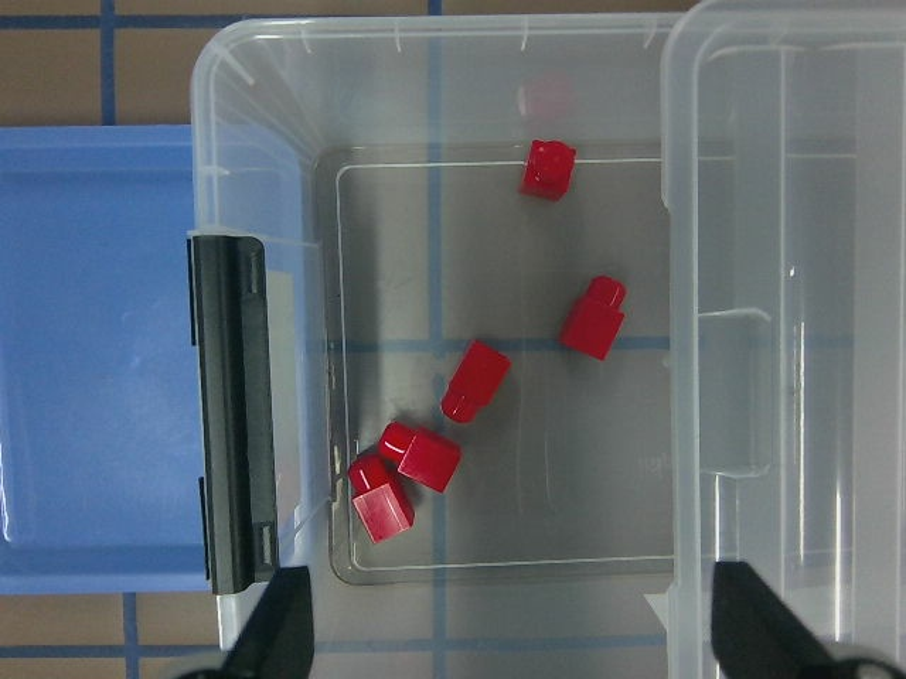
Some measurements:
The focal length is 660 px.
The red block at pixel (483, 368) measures 3.1 centimeters across.
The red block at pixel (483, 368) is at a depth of 46.1 centimeters.
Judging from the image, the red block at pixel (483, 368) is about 5.8 centimeters long.
